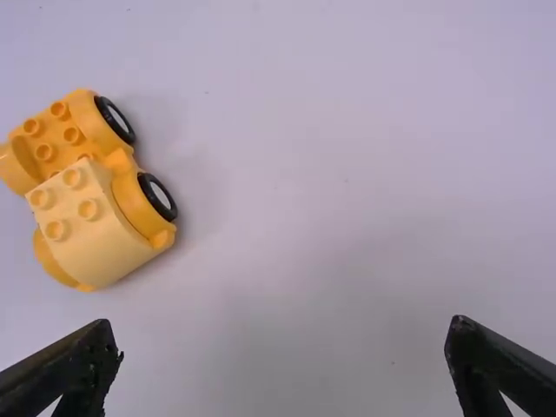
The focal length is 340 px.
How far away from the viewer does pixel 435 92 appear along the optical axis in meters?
0.175

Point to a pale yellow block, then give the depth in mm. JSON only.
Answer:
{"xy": [91, 226], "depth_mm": 141}

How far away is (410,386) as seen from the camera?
0.509ft

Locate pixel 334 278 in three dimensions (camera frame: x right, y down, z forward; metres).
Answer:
(0.027, 0.032, 0.166)

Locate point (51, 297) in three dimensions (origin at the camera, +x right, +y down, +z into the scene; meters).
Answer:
(-0.120, 0.045, 0.178)

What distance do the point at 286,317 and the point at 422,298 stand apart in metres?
0.065

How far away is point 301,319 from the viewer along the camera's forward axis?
16.4 centimetres

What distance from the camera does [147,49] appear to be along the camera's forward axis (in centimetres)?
19.5

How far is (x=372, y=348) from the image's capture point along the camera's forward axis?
0.159m

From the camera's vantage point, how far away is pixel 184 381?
165 millimetres

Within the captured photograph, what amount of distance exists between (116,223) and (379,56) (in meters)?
0.155

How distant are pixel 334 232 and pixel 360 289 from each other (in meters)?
0.030

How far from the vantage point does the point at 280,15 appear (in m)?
0.190

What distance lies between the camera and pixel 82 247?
0.463ft

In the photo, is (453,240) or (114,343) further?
(453,240)

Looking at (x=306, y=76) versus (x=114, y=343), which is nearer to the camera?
(x=114, y=343)

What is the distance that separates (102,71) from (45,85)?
35mm

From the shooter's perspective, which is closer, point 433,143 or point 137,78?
point 433,143
